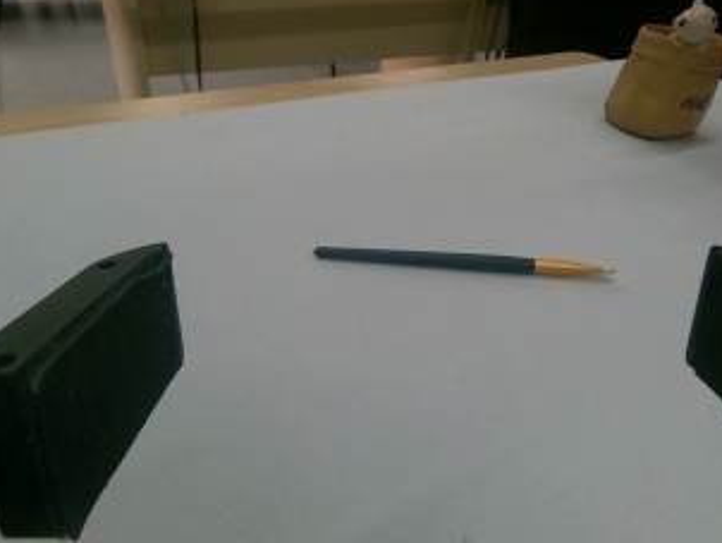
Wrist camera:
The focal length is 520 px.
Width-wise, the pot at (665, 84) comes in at 8 centimeters.
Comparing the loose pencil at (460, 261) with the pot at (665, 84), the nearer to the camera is the loose pencil.
